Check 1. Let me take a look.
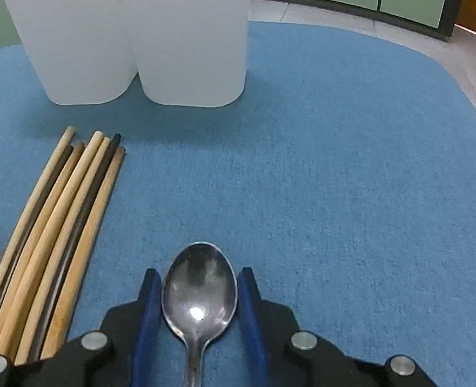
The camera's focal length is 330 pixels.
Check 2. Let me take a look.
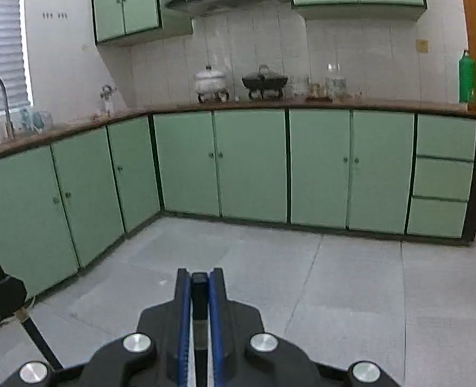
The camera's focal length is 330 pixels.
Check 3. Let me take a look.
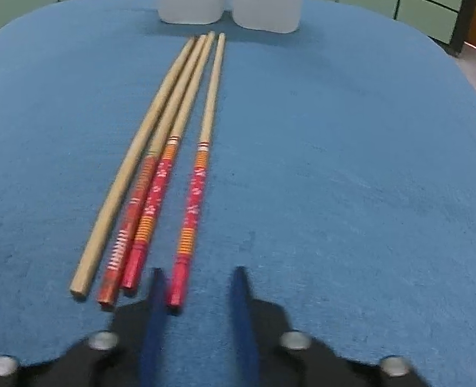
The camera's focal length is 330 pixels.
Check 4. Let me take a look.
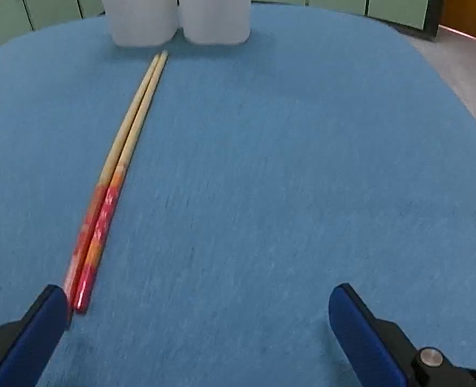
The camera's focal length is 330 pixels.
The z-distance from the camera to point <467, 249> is 14.5 centimeters.
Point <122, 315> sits 12.6 centimeters from the camera.
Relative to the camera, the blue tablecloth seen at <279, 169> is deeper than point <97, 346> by 6.7 centimeters.
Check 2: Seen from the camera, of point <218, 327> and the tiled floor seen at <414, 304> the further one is the tiled floor seen at <414, 304>.
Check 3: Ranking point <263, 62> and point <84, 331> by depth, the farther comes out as point <263, 62>.
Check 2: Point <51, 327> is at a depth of 122.2 centimeters.
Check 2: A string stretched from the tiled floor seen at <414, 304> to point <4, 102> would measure 237.8 centimeters.
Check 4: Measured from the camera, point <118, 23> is 28.3 centimeters away.
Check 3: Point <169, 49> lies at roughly 25.5 centimeters from the camera.
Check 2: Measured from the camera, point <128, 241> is 202.6 centimeters away.
